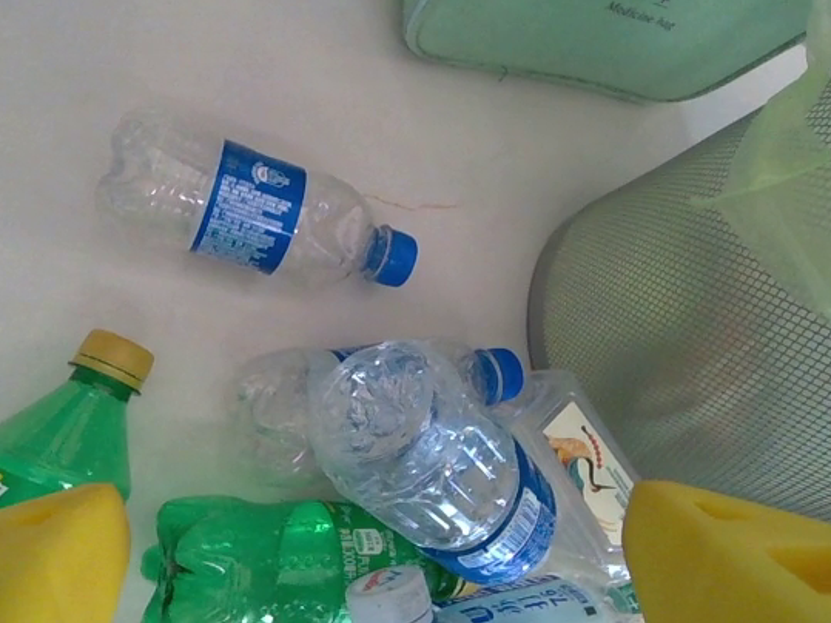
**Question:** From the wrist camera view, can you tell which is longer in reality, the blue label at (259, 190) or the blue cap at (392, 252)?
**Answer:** the blue label

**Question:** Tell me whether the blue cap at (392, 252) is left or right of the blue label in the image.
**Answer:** right

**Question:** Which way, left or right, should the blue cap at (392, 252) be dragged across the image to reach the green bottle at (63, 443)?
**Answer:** left

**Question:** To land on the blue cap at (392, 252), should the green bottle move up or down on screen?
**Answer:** up

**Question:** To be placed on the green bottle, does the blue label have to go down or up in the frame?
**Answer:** down

